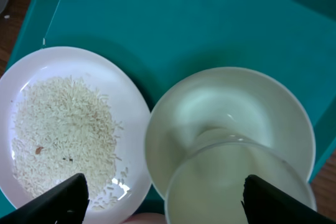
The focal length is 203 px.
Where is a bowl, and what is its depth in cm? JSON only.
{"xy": [229, 112], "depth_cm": 17.9}
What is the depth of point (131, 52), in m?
0.196
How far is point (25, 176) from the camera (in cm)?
22.3
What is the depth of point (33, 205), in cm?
6.4
